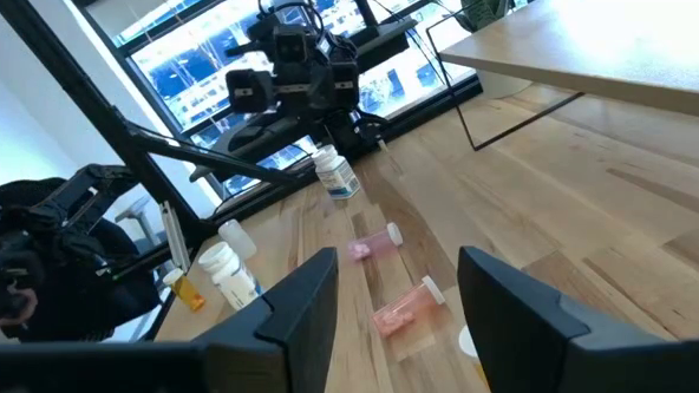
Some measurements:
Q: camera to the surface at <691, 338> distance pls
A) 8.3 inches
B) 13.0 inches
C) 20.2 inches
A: A)
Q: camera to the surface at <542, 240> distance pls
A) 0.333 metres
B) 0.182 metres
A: A)
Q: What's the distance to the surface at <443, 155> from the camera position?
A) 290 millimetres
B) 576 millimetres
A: B)
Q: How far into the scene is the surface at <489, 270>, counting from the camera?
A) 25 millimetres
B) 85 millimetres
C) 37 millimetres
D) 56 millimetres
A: B)
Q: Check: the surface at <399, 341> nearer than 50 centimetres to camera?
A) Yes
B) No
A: A)
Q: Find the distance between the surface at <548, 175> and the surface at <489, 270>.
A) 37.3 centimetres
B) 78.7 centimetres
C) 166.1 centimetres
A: A)
